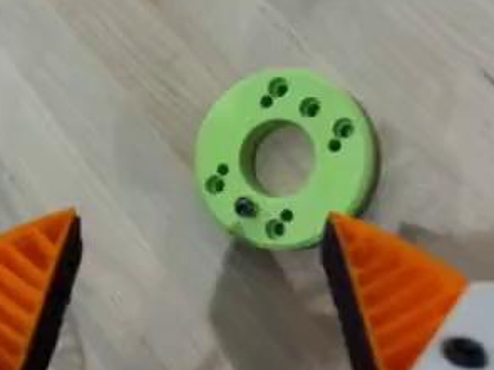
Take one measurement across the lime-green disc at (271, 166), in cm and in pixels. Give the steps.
Physical span ≈ 8.6 cm
Edge pixels: (210, 209), (359, 106)
Span in pixels = sqrt((359 - 210)^2 + (209 - 106)^2) = 181 px
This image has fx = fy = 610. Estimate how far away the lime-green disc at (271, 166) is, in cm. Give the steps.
Depth = focal length * physical span / span in pixels = 610 * 8.6 / 181 = 29.0 cm
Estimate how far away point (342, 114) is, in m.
0.283
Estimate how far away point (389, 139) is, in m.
0.292
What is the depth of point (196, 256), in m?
0.330
